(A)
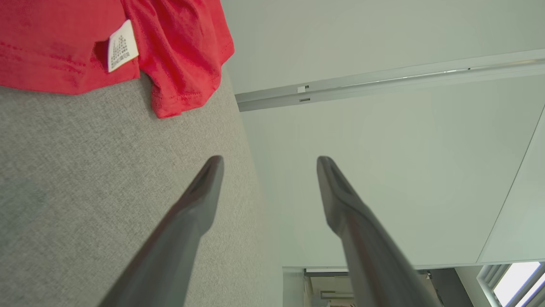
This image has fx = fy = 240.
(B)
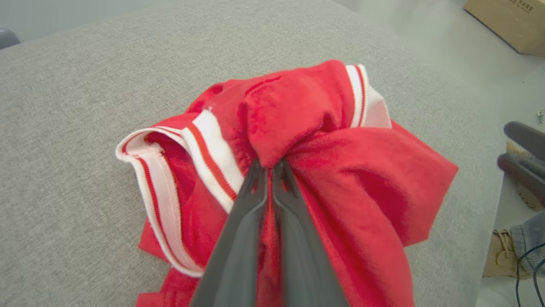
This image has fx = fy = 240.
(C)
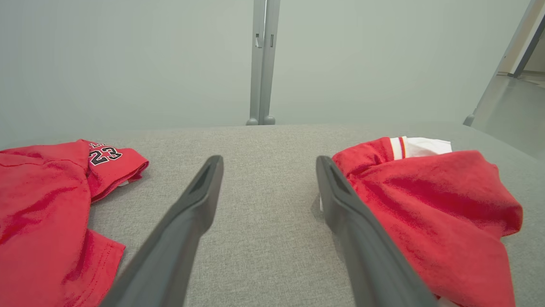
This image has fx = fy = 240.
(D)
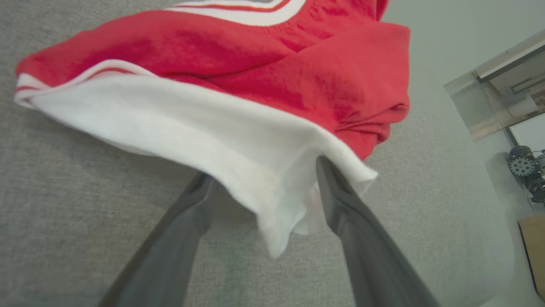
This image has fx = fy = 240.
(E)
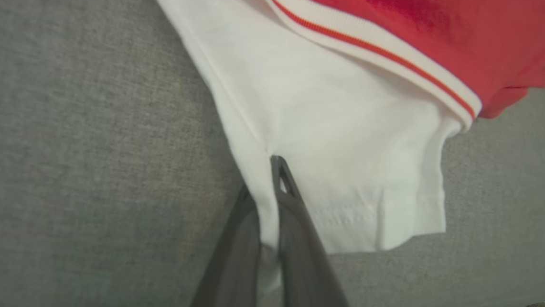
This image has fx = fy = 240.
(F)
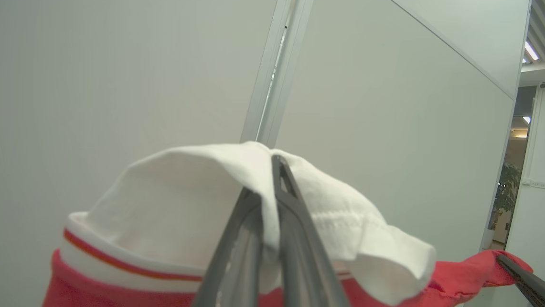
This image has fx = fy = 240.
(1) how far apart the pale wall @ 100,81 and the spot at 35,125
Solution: ~4.7 inches
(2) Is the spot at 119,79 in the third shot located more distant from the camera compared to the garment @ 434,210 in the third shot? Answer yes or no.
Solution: yes
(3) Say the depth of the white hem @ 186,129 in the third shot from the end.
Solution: About 3.8 inches from the camera.
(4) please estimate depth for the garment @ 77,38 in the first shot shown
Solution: Depth: 4.5 inches.
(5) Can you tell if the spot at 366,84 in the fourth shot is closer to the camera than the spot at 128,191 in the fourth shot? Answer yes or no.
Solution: no
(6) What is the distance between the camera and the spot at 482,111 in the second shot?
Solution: I'd estimate 12.9 inches.
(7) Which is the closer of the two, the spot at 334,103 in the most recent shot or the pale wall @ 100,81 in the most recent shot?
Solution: The pale wall @ 100,81 in the most recent shot is nearer the lens.
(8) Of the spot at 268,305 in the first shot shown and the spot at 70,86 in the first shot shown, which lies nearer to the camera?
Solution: The closer one is the spot at 70,86 in the first shot shown.
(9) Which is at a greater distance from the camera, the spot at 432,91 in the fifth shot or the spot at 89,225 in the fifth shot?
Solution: The spot at 432,91 in the fifth shot, I'd say.
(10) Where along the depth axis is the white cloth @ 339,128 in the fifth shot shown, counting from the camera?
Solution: It's 4.1 inches away.
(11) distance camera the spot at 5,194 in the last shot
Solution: Its depth is about 12.6 inches.
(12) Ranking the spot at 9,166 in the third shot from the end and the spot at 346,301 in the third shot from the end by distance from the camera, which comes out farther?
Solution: It would be the spot at 346,301 in the third shot from the end.
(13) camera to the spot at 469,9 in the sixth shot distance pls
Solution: Looks like 29.7 inches.
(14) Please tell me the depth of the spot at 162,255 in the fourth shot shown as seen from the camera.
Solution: About 2.5 inches from the camera.
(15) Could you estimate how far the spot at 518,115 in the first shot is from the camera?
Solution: Approximately 29.0 inches.
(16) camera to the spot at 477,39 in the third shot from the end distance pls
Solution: About 34.1 inches from the camera.
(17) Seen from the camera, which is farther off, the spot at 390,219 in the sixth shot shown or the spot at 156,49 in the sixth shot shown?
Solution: Probably the spot at 390,219 in the sixth shot shown.
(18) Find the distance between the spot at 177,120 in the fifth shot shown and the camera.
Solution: Somewhere near 3.3 inches.
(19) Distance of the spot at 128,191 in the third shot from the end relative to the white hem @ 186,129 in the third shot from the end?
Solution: The distance is about 1.8 inches.
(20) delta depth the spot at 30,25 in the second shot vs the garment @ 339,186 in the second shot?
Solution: That's about 13.0 inches.
